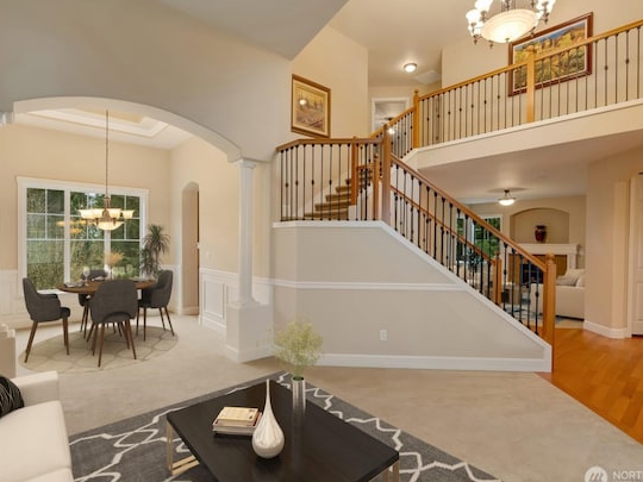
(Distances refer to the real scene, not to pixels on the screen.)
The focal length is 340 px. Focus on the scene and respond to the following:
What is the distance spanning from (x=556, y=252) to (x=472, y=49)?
245 inches

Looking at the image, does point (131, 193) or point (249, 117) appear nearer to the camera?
point (249, 117)

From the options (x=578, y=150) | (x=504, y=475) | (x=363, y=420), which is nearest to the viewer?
(x=504, y=475)

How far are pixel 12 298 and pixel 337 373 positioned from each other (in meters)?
5.48

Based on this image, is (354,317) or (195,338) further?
(195,338)

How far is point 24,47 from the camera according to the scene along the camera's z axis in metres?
2.75

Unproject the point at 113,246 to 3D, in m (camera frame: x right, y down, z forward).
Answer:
(-4.10, 0.12, 6.64)

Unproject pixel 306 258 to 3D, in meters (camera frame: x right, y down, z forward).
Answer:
(-0.18, 0.21, 4.07)

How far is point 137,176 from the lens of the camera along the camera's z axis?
685cm

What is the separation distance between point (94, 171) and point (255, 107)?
4067mm

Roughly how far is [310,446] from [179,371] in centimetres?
257

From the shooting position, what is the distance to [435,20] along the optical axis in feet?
20.2

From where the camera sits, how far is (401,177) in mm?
5961

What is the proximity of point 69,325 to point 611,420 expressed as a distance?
286 inches

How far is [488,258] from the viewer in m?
4.05

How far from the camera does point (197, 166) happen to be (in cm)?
625

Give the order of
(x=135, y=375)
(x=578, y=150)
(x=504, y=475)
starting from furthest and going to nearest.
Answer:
(x=578, y=150), (x=135, y=375), (x=504, y=475)

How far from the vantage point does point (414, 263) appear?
3.94m

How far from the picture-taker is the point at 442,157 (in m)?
5.72

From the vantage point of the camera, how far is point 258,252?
458 centimetres

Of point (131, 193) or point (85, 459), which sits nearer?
point (85, 459)

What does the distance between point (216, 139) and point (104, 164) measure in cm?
374

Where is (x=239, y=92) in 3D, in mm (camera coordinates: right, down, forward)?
(-981, -1782, 4073)
